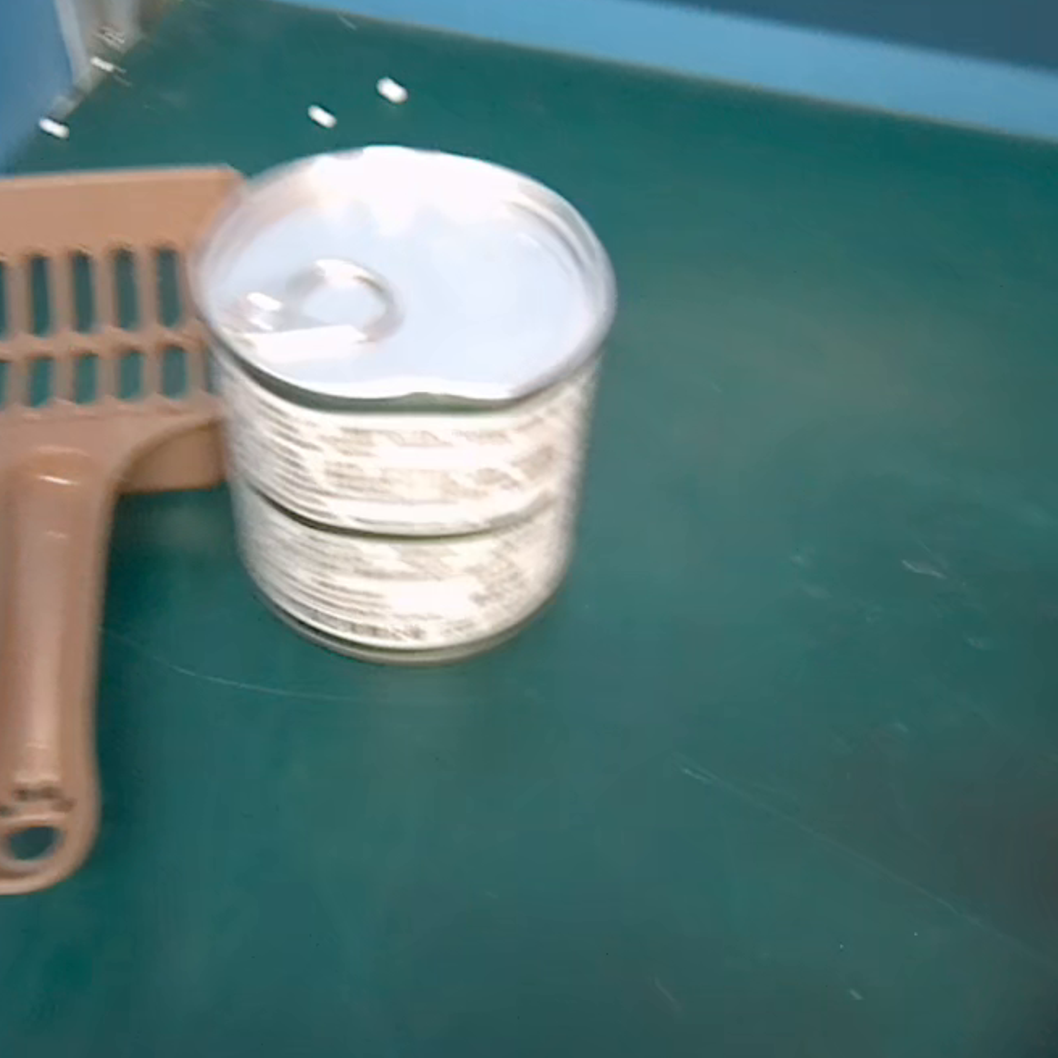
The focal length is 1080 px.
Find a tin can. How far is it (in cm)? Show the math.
Position in the image: (405, 287)
Edges: (227, 437), (594, 368)
Span in the image = √((594 - 227)² + (437 - 368)²) = 373 px
True span ≈ 6.6 cm
Distance = focal length × true span / span in the image = 1080 × 6.6 / 373 = 19.1 cm
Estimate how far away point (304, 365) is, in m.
0.18
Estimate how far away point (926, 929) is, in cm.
18.6
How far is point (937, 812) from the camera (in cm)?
20.1
